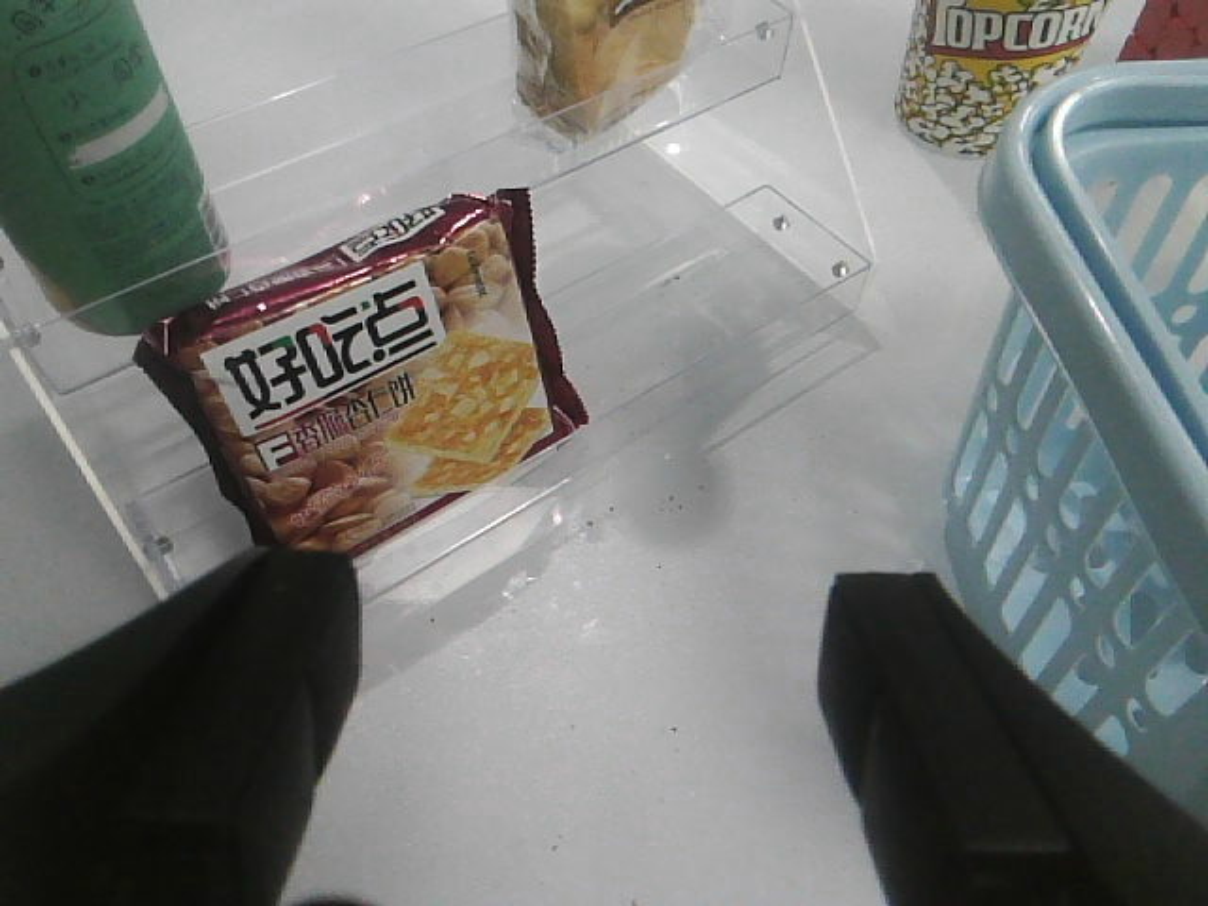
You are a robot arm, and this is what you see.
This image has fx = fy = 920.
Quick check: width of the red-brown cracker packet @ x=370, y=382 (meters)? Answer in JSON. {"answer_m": 0.134}
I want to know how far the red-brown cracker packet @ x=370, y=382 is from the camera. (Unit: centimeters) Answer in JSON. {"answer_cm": 33.4}
